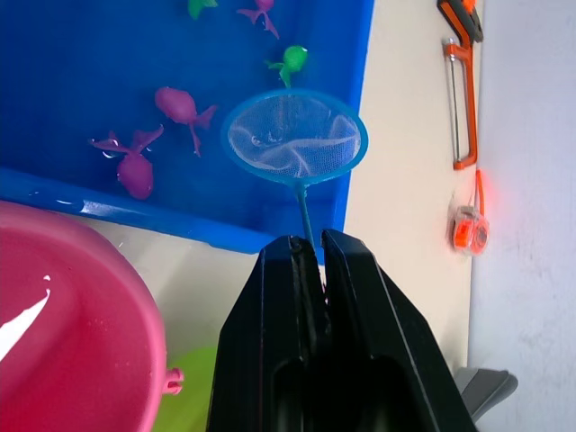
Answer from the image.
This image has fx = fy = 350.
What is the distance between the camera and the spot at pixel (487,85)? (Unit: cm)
59.7 centimeters.

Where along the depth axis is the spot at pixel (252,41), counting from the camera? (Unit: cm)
25.3 centimeters.

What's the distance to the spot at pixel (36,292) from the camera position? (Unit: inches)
6.5 inches.

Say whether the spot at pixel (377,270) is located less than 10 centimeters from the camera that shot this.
Yes.

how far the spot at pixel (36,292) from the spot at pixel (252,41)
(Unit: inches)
8.0 inches.

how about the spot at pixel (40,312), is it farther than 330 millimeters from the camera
No.

